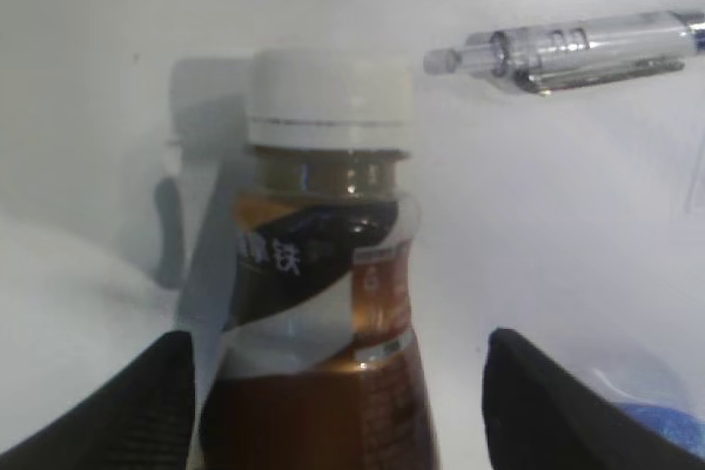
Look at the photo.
The horizontal and vertical correction to target the bottle @ x=317, y=431 is 0.4 centimeters to the left and 0.0 centimeters down.
The distance from the camera to the bottle @ x=317, y=431 comes out to 10.4 centimeters.
